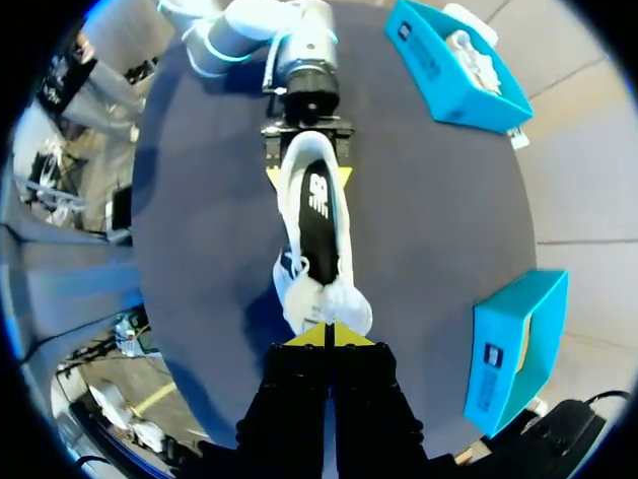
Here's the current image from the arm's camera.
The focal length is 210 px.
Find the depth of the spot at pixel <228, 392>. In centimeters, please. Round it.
30 centimeters
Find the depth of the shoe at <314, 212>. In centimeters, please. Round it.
29 centimeters
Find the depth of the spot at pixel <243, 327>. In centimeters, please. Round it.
31 centimeters
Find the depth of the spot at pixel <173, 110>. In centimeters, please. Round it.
31 centimeters
